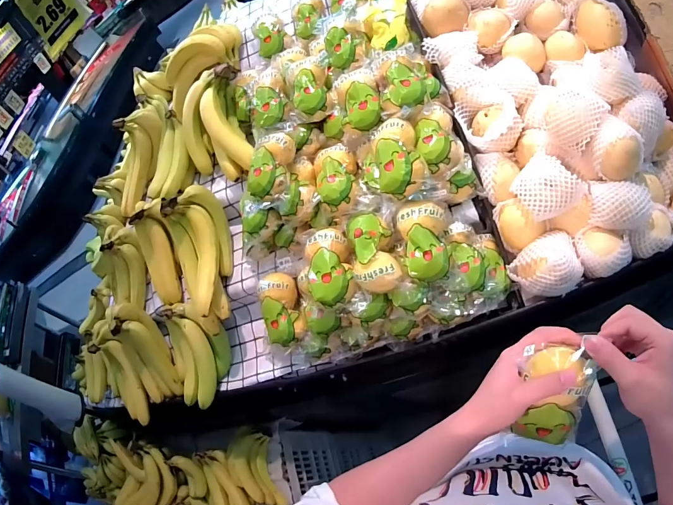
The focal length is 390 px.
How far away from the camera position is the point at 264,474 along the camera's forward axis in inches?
35.53

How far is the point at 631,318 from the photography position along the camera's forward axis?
0.28 meters

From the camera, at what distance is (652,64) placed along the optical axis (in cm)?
46.6

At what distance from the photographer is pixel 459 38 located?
593mm

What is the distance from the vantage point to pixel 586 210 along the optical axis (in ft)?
1.68

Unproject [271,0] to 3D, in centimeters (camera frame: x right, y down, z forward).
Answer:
(-20.9, -62.7, 84.1)

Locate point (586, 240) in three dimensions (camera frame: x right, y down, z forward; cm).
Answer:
(37.7, -1.3, 50.3)

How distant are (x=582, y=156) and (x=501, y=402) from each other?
1.409 feet

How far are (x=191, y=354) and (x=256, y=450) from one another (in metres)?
0.35

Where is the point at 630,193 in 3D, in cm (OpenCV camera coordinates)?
(43.3, -8.4, 45.3)

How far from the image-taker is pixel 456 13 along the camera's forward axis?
1.927ft

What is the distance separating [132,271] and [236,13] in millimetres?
715

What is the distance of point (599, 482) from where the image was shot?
0.32 meters

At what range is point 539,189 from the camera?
0.52m

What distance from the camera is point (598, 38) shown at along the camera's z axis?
501 millimetres

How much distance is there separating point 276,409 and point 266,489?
0.731ft
